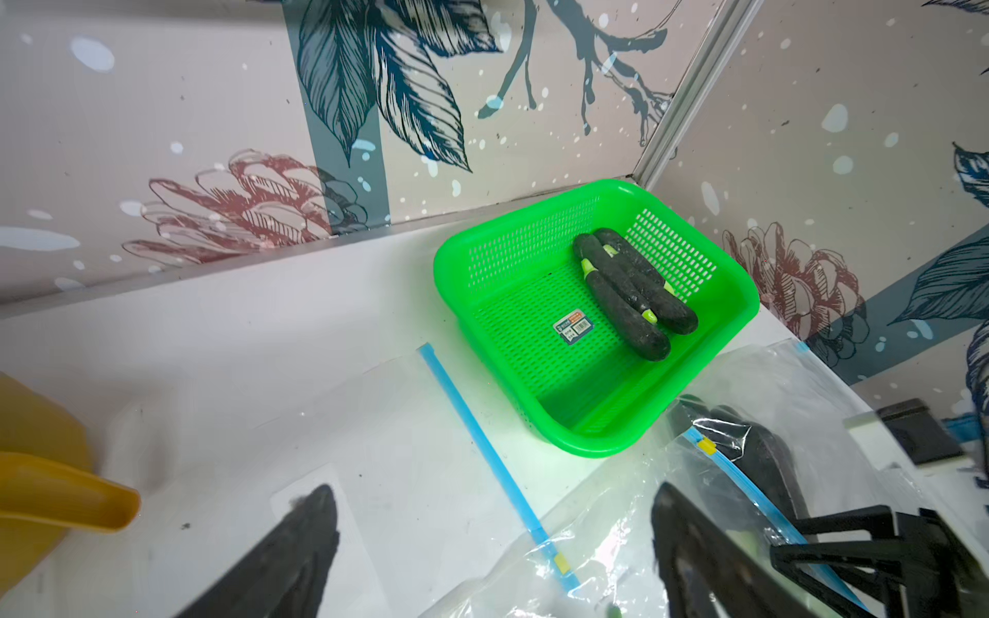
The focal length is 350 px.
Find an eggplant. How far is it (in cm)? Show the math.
Pixel: (650, 344)
Endpoints: (584, 278), (664, 358)
Size in the image = √((664 − 584)² + (358 − 278)²) = 113 px
Physical size ≈ 14.2 cm
Depth = focal length × physical size ÷ size in the image = 350 × 14.2 ÷ 113 = 44.0 cm
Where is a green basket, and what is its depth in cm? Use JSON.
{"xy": [589, 395], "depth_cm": 41.5}
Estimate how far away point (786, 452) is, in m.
0.36
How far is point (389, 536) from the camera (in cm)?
30.2
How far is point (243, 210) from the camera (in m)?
0.43
